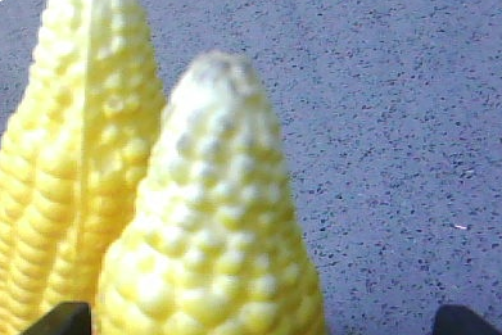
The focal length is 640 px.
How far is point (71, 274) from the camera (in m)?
0.13
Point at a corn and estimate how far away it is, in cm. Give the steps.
Pixel: (209, 327)
Edge pixels: (99, 286), (319, 286)
Span in the image = 319 - 99 = 220 px
True span: about 3.5 cm
Depth = focal length * true span / span in the image = 640 * 3.5 / 220 = 10.2 cm
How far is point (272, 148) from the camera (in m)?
0.09
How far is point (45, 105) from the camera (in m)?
0.12
